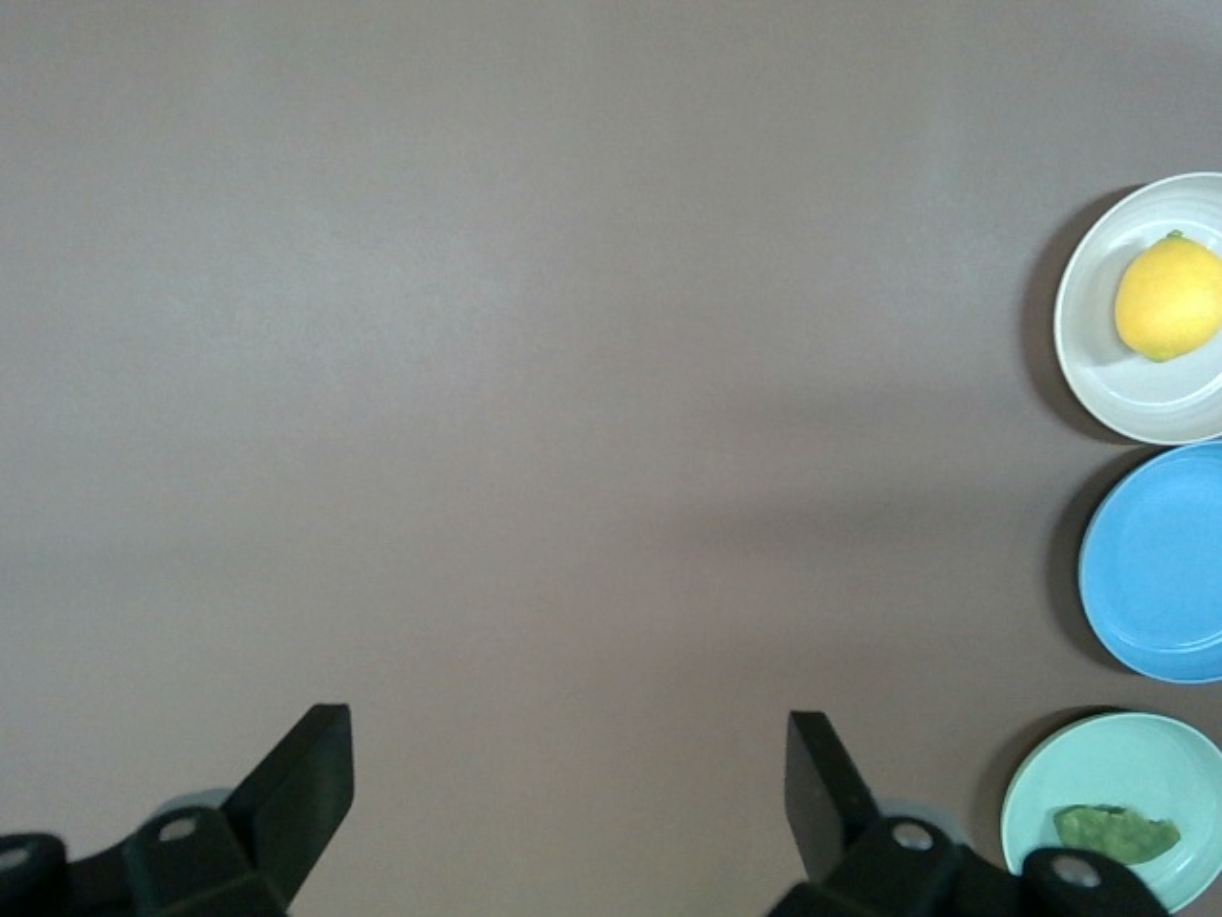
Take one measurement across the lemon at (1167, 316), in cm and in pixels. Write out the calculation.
True size ≈ 8.5 cm
Endpoints: (1167, 237), (1167, 360)
Apparent size = 360 - 237 = 123 px
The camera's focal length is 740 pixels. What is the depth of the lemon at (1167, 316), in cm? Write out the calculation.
Distance from the camera = focal length × true size / apparent size = 740 × 8.5 / 123 = 51.1 cm
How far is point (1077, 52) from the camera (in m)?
0.54
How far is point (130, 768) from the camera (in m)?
0.61
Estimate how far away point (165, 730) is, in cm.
60.8
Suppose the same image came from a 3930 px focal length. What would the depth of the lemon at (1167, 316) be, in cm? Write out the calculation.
Distance from the camera = focal length × true size / apparent size = 3930 × 8.5 / 123 = 271.6 cm
